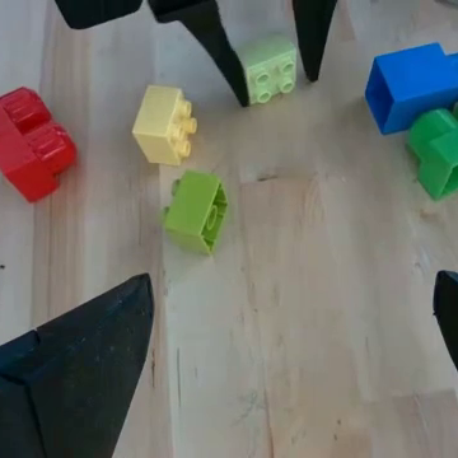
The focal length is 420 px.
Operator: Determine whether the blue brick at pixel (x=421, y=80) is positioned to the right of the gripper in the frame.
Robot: Yes
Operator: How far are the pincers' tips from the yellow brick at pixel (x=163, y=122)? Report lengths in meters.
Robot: 0.147 m.
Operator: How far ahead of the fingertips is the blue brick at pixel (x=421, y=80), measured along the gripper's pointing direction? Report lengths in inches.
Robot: 5.4 in in the pointing direction.
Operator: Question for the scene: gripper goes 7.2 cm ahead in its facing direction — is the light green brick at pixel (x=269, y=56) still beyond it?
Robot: Yes
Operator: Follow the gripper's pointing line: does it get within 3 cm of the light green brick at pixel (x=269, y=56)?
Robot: No
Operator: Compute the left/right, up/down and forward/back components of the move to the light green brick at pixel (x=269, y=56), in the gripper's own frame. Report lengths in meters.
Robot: Go 0.009 m left, 0.063 m up and 0.154 m forward.
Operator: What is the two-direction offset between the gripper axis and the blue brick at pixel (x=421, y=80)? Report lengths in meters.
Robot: Aligning the claw with the blue brick at pixel (x=421, y=80) in the tool frame takes 0.072 m right and 0.051 m up.
